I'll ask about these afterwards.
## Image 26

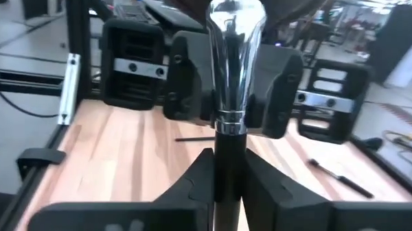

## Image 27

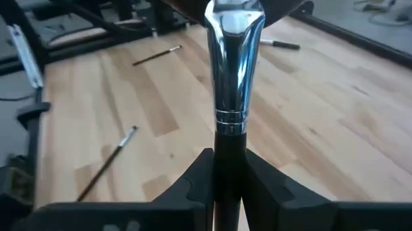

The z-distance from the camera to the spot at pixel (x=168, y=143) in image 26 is 46 cm.
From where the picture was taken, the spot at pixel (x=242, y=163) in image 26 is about 9 cm away.
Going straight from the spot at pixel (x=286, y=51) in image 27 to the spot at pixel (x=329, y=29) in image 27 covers 17 cm.
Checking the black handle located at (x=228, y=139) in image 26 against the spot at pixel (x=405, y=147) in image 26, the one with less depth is the black handle located at (x=228, y=139) in image 26.
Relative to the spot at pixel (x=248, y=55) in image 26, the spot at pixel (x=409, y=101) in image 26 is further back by 427 cm.
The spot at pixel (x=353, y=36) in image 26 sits 466 cm from the camera.
